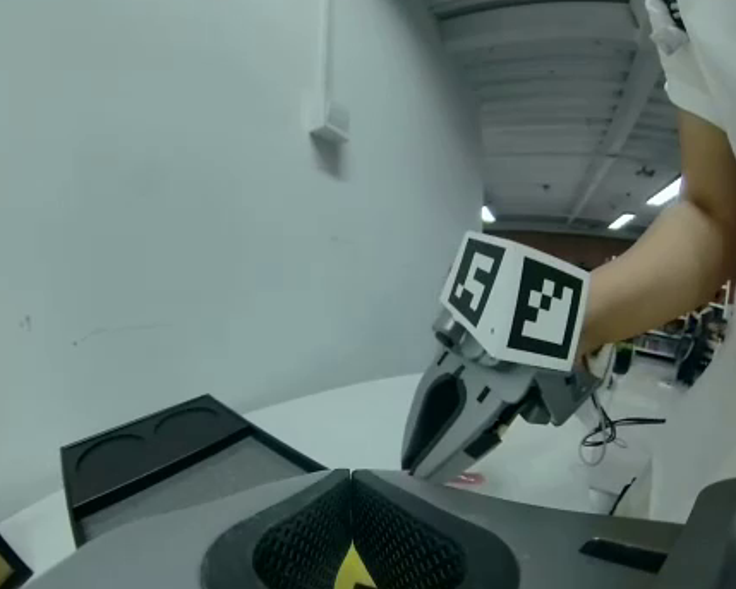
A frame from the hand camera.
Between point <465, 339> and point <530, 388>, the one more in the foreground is point <530, 388>.
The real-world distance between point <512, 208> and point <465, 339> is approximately 211.8 in.
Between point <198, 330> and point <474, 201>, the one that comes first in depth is point <198, 330>.
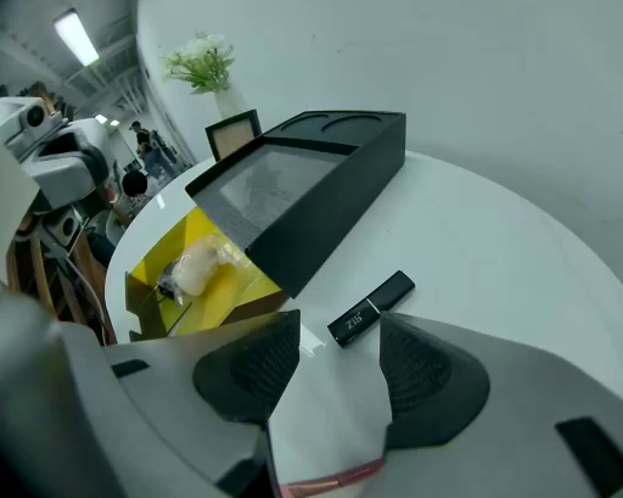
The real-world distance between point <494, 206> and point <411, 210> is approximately 4.3 in.
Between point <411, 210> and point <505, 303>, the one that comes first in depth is point <505, 303>.
